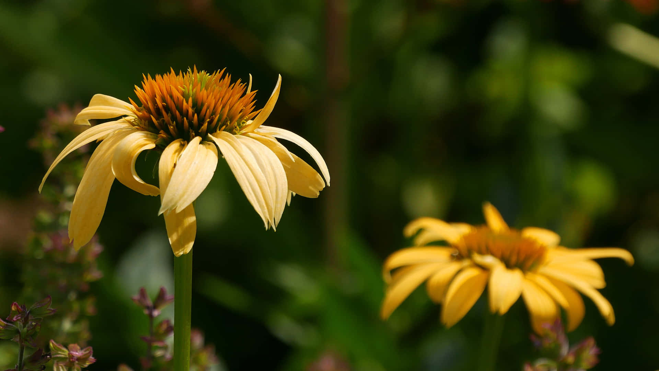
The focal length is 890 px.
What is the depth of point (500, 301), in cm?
29.6
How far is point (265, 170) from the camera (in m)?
0.239
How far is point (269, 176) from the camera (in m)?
0.239
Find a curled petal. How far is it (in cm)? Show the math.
Position in the image: (93, 191)
Opposite edges: (74, 247), (115, 133)
Size in pixels = sqrt((115 - 74)^2 + (247 - 133)^2) = 121 px
Real size ≈ 3.2 cm
Depth = focal length * real size / size in pixels = 890 * 3.2 / 121 = 23.5 cm
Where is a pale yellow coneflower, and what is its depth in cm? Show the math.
Position in the image: (189, 151)
Opposite edges: (57, 157), (313, 147)
Size in pixels = sqrt((313 - 57)^2 + (157 - 147)^2) = 256 px
Real size ≈ 7.2 cm
Depth = focal length * real size / size in pixels = 890 * 7.2 / 256 = 25.0 cm
